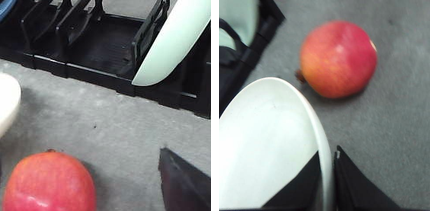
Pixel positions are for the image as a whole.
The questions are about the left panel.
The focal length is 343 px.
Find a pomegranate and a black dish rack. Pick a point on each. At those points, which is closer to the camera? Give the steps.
Pomegranate: at (50, 203), depth ≈ 25.3 cm
Black dish rack: at (95, 41), depth ≈ 45.9 cm
Depths: 25.3 < 45.9
Answer: pomegranate
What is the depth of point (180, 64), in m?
0.343
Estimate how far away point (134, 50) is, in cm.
34.7
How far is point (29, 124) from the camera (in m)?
0.398
